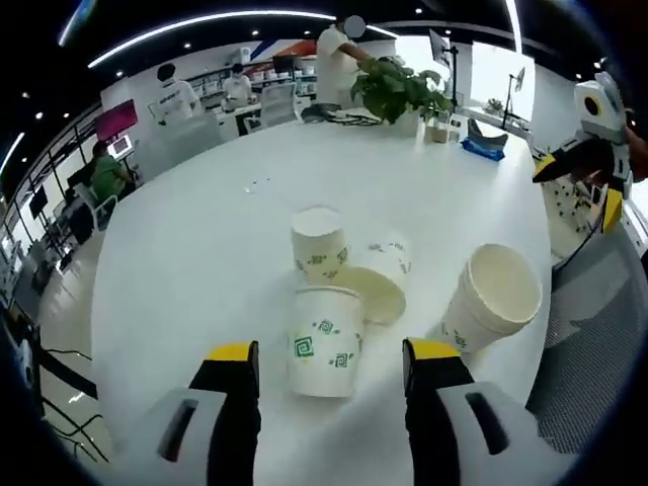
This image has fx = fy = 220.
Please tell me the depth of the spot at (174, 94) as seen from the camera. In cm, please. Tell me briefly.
Close to 122.4 centimetres.

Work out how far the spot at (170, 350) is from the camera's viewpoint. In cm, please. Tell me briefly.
About 18.4 centimetres from the camera.

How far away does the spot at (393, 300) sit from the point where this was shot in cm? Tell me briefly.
Depth: 18.1 centimetres.

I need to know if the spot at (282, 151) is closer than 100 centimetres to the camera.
yes

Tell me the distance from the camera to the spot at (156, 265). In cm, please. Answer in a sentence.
It's about 29.3 centimetres away.

